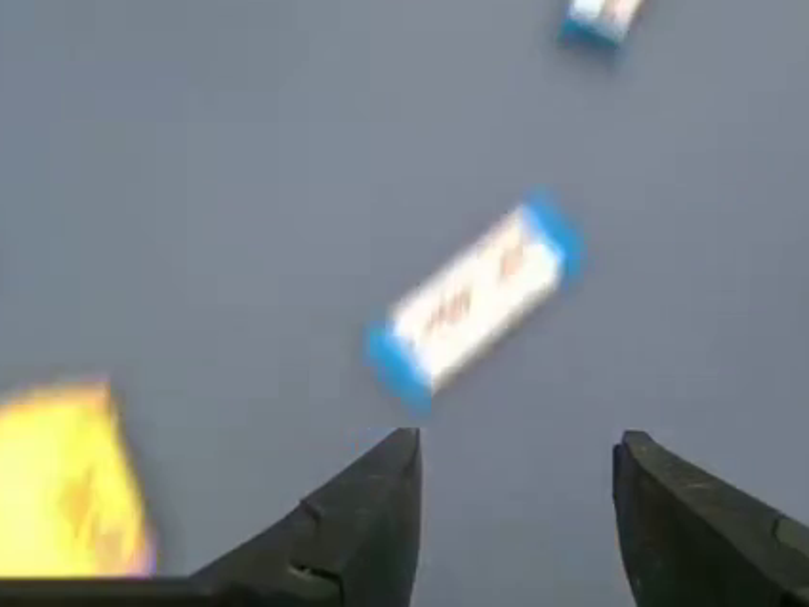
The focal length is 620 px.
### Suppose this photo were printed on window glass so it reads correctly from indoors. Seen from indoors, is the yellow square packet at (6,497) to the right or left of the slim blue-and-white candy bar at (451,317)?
Left.

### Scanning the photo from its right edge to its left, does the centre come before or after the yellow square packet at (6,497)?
Before.

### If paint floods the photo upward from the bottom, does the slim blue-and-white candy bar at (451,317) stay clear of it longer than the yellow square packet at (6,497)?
Yes.

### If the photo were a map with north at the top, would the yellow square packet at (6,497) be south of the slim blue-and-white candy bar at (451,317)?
Yes.

